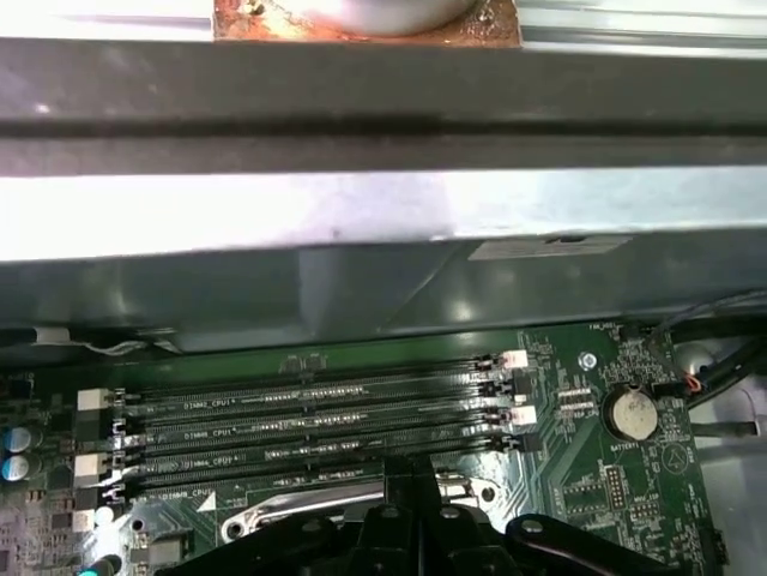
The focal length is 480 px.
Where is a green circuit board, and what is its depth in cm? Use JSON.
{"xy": [635, 492], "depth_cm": 19.2}
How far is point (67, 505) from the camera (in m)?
0.16
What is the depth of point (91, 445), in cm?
15.0
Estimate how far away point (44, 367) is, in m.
0.17
